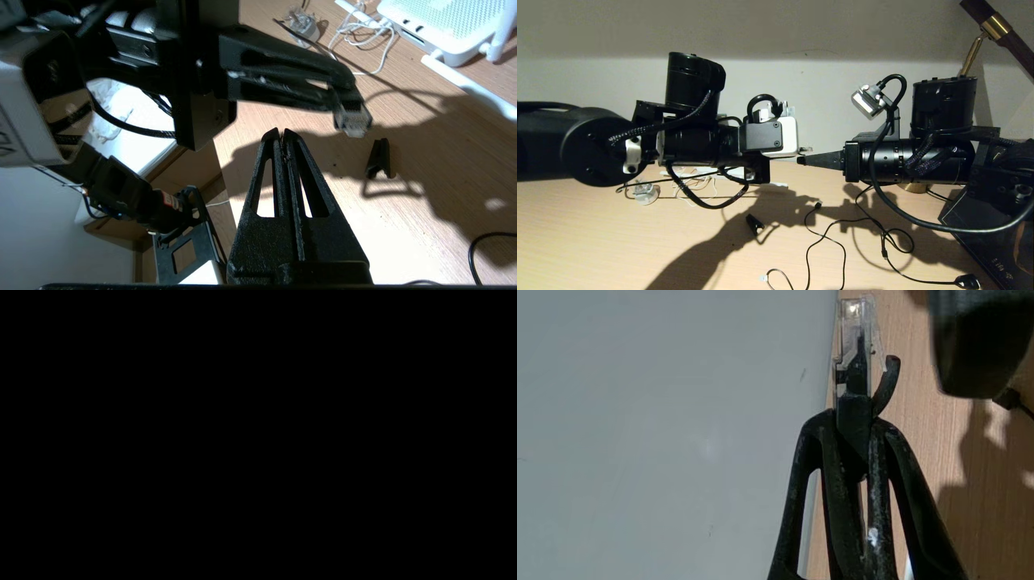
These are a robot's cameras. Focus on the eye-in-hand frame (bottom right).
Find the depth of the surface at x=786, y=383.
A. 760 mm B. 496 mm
B. 496 mm

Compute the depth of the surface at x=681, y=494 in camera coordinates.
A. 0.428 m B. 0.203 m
A. 0.428 m

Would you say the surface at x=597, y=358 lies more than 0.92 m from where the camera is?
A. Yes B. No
B. No

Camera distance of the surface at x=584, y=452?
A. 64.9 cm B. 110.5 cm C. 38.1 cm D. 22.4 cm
C. 38.1 cm

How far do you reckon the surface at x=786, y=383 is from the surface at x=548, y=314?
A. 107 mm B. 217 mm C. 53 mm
B. 217 mm

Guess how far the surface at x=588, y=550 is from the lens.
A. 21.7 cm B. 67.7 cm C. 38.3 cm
C. 38.3 cm

